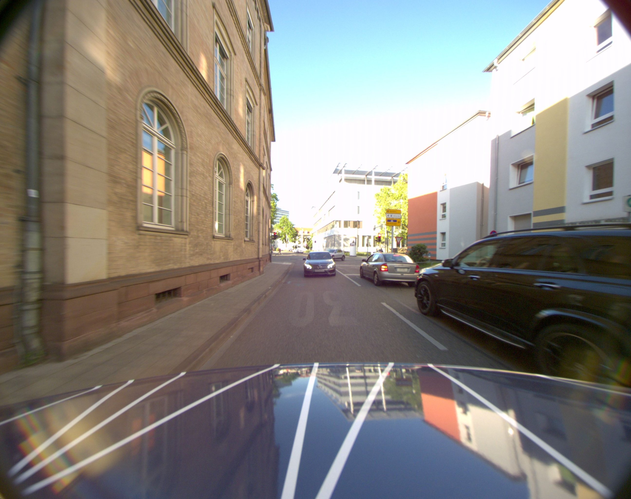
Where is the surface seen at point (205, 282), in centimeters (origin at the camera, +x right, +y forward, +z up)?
(-315, 630, -86)

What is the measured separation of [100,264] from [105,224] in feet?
2.06

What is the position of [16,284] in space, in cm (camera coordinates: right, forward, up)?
(-353, 260, -38)

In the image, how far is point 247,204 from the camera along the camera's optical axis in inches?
430

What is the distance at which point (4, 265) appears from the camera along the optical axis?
2.57m

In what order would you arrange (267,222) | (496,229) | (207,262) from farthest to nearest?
(267,222), (496,229), (207,262)

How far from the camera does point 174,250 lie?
508cm

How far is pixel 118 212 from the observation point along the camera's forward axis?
3.67 meters

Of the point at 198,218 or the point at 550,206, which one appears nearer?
the point at 198,218

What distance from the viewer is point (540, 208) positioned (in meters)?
10.3

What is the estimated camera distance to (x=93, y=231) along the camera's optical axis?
10.5 feet

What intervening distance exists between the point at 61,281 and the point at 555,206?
1540 centimetres

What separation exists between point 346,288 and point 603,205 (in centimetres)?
986

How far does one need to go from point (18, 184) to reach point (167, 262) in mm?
2476

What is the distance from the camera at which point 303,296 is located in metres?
8.05

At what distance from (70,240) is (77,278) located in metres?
0.52

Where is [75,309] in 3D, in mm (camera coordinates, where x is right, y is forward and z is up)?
(-3136, 2878, -739)

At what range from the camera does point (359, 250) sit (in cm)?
5774

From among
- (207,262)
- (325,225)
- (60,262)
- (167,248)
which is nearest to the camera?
(60,262)

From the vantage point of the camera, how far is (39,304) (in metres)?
2.71

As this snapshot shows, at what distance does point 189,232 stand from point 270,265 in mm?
14361

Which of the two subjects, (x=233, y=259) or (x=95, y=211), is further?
(x=233, y=259)

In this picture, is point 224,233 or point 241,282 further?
point 241,282
